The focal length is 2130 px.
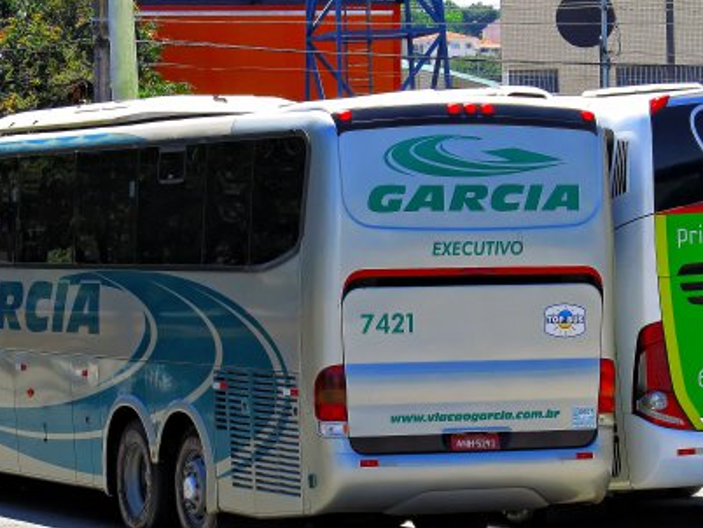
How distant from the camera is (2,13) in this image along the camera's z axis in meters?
45.3

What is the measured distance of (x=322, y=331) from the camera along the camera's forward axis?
13.7m

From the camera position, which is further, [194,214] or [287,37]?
[287,37]

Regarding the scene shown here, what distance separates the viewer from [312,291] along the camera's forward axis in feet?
45.3

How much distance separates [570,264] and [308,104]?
83.1 inches

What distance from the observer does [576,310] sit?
14373mm

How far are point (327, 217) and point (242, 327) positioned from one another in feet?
4.40

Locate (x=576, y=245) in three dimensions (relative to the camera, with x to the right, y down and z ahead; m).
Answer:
(1.52, -0.12, 14.45)

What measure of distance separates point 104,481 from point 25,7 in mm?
29185

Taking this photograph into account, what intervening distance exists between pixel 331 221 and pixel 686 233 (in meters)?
2.86

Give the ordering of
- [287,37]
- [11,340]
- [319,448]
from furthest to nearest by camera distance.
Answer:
1. [287,37]
2. [11,340]
3. [319,448]

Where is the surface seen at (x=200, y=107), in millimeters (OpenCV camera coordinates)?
(-1194, -1235, 16804)

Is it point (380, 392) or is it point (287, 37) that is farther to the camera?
point (287, 37)

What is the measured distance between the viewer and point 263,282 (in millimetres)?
14460

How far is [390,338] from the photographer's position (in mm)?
13857

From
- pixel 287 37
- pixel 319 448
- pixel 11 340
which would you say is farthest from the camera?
pixel 287 37

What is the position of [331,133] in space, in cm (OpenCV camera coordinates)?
(-13, -85, 1384)

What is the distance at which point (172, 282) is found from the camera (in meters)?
15.8

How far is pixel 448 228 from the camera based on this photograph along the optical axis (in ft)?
46.0

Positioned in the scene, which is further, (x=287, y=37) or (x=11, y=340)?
(x=287, y=37)

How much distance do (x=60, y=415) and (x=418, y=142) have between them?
5087 millimetres

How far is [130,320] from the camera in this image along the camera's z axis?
16.4m

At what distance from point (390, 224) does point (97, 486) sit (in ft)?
14.3
